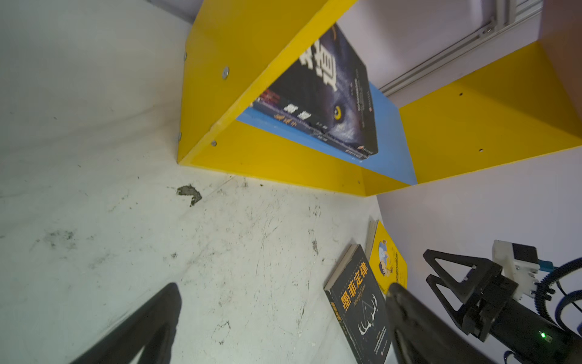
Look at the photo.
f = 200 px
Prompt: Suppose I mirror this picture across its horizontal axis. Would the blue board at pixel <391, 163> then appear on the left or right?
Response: Right

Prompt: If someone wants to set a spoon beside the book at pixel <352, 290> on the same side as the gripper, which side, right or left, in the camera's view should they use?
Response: Left

